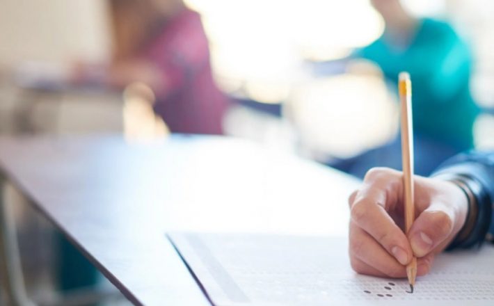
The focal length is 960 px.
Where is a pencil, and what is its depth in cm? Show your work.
Position in the image: (408, 162)
Endpoints: (404, 72), (412, 291)
Size in the image = √((412 - 404)² + (291 - 72)²) = 219 px
Actual size ≈ 17.5 cm
Depth = focal length × actual size / size in the image = 960 × 17.5 / 219 = 76.7 cm
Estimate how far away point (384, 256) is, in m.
0.737
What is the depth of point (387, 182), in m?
0.786
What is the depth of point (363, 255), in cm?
74.7
